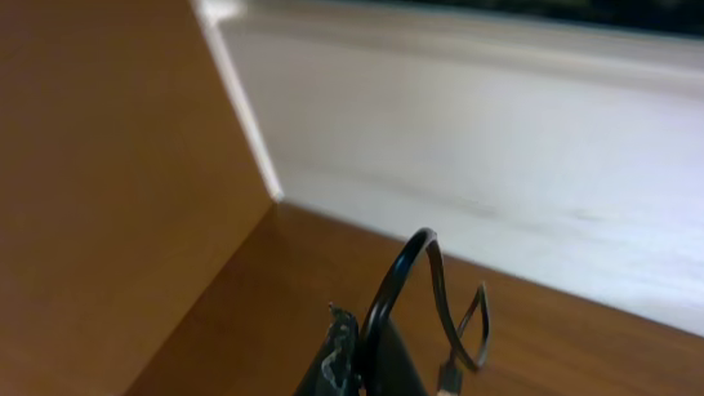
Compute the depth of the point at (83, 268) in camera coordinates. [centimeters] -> approx. 51.7 cm
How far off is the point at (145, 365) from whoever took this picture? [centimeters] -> approx. 64.1 cm
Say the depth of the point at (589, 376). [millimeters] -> approx. 549 mm
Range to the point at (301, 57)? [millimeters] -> approx. 548 mm
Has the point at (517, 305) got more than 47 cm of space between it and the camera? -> yep
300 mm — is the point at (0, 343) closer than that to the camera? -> nope
